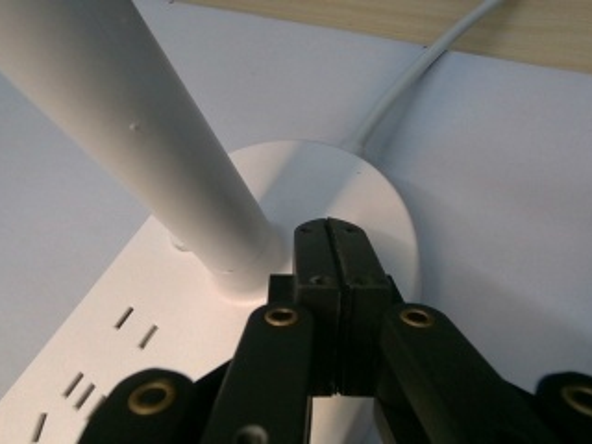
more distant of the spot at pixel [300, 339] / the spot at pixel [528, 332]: the spot at pixel [528, 332]
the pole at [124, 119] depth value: 6.4 cm
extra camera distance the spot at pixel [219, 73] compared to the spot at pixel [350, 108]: 4.4 cm
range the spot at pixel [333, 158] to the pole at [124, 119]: 8.6 cm
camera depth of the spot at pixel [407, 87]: 18.6 cm
